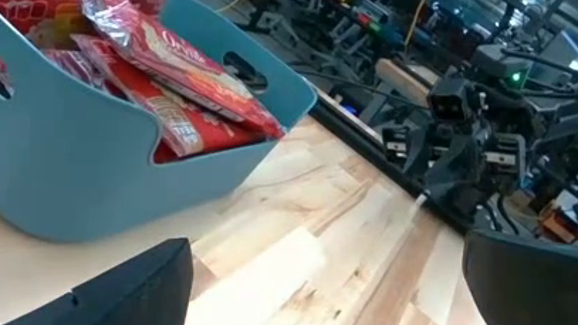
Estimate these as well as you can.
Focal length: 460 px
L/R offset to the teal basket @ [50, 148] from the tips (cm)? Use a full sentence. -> Measured sideways from the fingers, the position of the teal basket @ [50, 148] is 14 cm left.
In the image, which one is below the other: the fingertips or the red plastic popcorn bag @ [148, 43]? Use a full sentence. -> The fingertips appear below the red plastic popcorn bag @ [148, 43] in the image.
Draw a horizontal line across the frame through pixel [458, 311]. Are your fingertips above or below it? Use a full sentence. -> The fingertips appear above pixel [458, 311] in the frame.
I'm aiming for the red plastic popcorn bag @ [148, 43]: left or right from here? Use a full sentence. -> The red plastic popcorn bag @ [148, 43] is positioned to the gripper's left.
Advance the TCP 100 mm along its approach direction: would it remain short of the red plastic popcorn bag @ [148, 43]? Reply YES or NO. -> YES
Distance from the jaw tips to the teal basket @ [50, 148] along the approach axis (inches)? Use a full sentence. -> The approach depth from the fingertips to the teal basket @ [50, 148] is about 6 in.
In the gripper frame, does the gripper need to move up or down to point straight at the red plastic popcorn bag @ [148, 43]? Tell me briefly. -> It's up.
